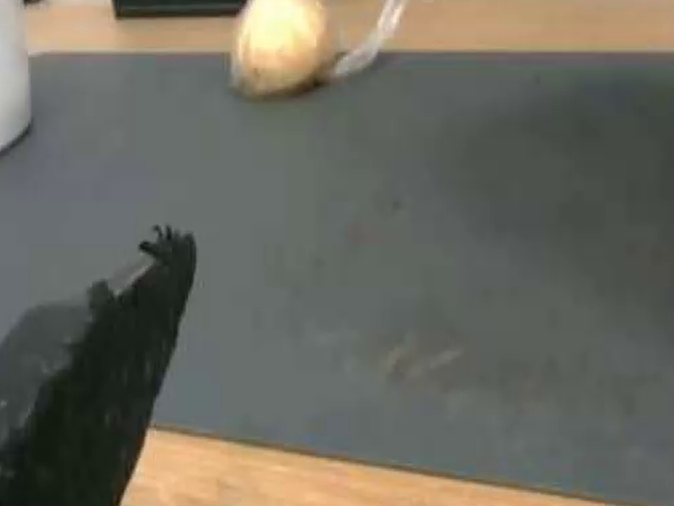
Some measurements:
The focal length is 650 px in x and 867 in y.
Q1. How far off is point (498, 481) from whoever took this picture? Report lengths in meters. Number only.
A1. 0.202

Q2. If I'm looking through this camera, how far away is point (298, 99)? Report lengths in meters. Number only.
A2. 0.497

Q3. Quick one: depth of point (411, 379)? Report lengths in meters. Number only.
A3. 0.243

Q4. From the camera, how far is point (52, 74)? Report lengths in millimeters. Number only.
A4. 643

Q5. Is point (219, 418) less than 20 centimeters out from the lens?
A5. no

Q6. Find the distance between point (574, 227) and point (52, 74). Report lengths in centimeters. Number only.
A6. 52.1

